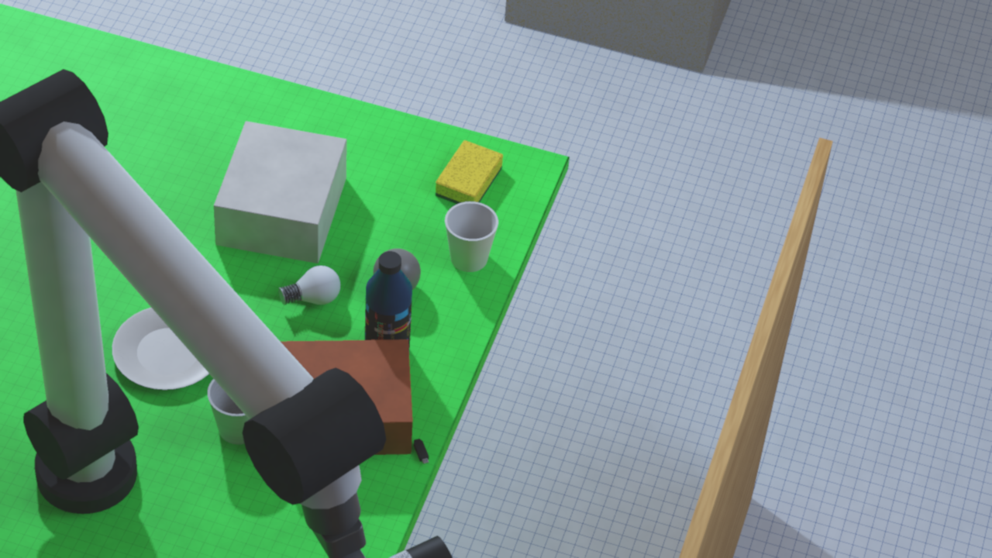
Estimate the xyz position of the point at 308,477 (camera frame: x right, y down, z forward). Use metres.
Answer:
(-0.186, 0.197, 2.385)

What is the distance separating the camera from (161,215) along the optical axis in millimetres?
2563

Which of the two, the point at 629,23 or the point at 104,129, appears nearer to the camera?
the point at 104,129

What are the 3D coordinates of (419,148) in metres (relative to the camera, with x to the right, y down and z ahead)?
(-0.113, -0.193, 3.551)

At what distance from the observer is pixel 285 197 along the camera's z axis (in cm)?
335.8

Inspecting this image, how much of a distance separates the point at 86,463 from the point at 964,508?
1658 mm

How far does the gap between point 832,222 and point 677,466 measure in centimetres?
66.2

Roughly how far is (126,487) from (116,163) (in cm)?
62.3

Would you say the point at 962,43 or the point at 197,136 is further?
the point at 962,43

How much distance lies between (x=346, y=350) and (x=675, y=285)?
4.098 ft

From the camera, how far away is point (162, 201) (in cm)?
345.1

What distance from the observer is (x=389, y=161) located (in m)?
3.530

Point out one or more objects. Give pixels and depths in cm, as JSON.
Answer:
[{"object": "cup", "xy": [470, 235], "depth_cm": 341.2}, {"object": "plate", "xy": [154, 353], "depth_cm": 325.8}]

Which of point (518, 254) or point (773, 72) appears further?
point (773, 72)

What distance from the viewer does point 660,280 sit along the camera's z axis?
14.215 ft

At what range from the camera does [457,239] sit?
333.4cm

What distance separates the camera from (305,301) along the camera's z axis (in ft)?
10.876

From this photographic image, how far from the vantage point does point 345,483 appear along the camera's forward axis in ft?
8.036
